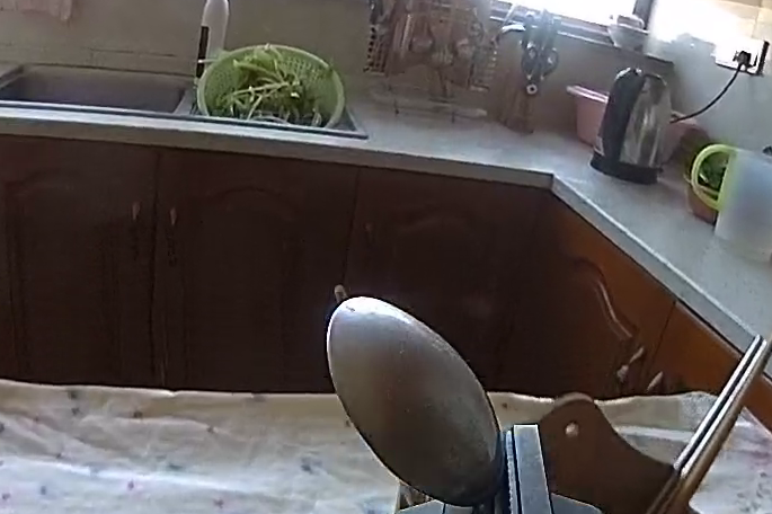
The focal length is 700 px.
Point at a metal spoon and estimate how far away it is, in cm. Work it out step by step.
Pixel: (406, 387)
Opposite edges: (343, 302), (488, 500)
Size in pixels = √((488 − 343)² + (500 − 302)²) = 245 px
Real size ≈ 3.8 cm
Distance from the camera = focal length × real size / size in pixels = 700 × 3.8 / 245 = 10.9 cm
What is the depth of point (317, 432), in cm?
49.7
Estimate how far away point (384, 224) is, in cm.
123.7
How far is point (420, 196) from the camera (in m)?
1.237
